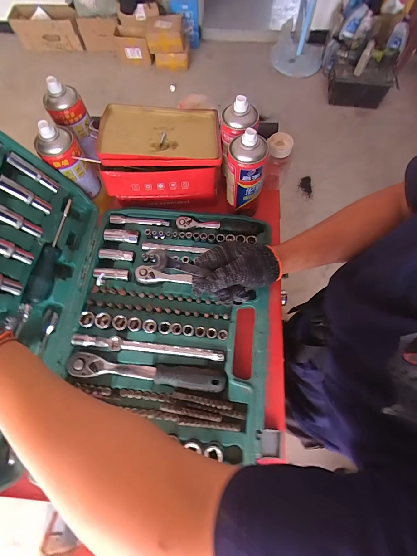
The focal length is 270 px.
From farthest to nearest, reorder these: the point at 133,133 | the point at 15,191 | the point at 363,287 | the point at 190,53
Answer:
the point at 190,53 > the point at 133,133 > the point at 15,191 > the point at 363,287

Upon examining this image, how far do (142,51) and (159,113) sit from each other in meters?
2.266

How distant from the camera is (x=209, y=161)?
452mm

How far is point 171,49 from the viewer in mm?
2051

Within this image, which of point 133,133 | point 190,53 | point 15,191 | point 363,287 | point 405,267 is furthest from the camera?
point 190,53

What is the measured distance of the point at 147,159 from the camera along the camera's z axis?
44.4 centimetres

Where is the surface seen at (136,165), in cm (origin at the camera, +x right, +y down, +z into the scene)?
(-12.1, -18.9, 45.0)

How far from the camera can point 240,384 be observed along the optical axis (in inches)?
15.96

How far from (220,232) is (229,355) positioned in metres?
0.222

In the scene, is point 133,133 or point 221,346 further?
point 133,133

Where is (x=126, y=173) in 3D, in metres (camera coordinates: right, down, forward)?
(-0.140, -0.178, 0.456)

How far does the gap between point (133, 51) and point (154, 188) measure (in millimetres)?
2457

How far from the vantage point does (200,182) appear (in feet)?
1.631

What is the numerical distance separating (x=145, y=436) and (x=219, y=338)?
0.731ft

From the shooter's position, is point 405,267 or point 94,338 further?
point 94,338

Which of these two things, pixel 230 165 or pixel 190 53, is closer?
pixel 230 165

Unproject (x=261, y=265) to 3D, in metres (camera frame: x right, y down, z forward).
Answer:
(0.076, -0.017, 0.385)

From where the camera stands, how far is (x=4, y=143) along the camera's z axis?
38.9 cm

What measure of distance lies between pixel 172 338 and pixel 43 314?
21.9 cm

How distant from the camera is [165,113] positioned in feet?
1.690

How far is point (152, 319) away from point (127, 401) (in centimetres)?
13.1

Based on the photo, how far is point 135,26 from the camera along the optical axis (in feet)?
6.977

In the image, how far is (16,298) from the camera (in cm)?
39.3
